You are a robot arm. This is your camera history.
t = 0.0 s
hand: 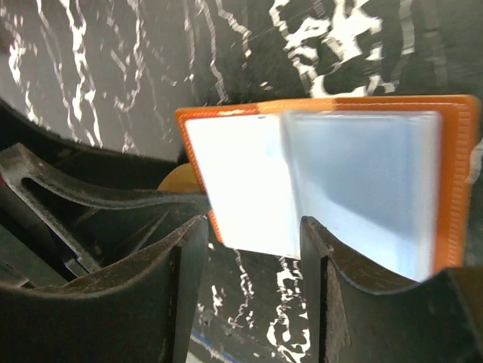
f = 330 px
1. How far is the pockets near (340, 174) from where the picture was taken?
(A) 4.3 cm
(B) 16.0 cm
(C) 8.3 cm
(B)
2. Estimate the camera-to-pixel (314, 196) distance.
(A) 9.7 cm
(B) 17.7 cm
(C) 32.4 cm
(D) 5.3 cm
(B)
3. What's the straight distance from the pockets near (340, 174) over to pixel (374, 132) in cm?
2.9 cm
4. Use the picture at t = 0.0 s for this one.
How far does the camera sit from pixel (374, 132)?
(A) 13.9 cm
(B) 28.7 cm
(A)
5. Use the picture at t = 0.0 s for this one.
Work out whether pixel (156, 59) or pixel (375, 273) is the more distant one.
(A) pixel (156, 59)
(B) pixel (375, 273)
(A)
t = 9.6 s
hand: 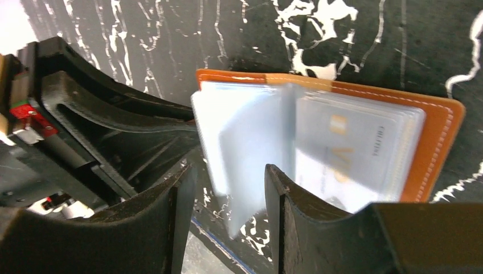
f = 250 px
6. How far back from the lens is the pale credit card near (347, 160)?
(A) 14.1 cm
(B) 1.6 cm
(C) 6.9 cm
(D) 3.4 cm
(A)
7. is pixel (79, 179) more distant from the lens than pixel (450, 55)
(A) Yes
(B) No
(A)
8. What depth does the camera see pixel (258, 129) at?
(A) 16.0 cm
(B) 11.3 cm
(A)
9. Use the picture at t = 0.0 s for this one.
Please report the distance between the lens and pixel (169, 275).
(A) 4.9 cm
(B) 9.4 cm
(B)
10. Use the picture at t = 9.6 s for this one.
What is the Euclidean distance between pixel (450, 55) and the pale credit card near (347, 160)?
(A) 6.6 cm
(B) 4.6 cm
(A)
